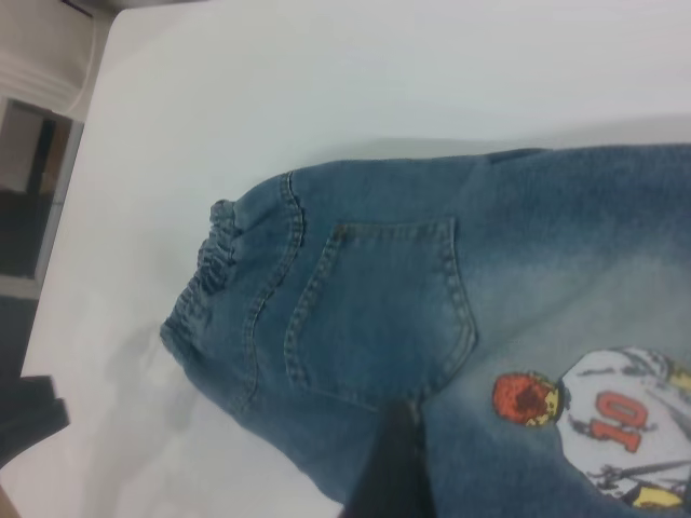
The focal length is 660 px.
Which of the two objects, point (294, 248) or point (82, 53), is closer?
point (294, 248)

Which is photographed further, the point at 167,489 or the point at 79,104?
the point at 79,104

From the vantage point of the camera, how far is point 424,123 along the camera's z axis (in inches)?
16.44

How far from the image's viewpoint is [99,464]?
0.628m

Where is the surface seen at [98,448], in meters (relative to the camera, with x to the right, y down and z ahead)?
(-0.231, 0.176, 0.635)

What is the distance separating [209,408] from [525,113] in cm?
32.2

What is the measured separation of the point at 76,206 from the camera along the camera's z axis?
767 millimetres

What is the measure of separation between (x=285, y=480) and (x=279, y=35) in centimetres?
35.0

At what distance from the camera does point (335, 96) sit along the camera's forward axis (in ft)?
1.583

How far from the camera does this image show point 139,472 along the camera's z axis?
0.576 metres

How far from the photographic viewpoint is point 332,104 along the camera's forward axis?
1.587 ft

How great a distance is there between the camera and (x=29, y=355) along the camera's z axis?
31.23 inches

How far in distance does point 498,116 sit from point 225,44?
0.314 m

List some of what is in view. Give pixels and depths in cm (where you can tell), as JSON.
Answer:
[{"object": "pants", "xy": [379, 312]}, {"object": "waistband", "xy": [211, 263], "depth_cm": 45.7}]

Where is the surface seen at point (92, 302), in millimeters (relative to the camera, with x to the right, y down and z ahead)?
(-260, 40, 696)

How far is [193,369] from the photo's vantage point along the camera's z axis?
1.465ft

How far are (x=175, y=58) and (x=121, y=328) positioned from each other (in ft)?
0.893

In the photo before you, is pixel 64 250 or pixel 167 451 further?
pixel 64 250
